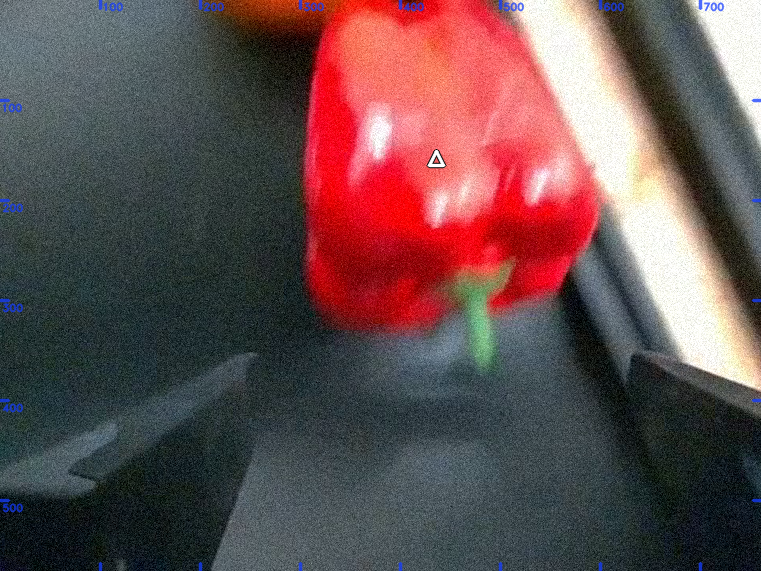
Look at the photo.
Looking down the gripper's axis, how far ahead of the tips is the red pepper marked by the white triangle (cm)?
Around 1.0 centimeters to go.
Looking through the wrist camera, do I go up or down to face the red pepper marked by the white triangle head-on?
Camera frame says up.
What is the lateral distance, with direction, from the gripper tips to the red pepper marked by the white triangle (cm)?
0.5 centimeters to the left, roughly.
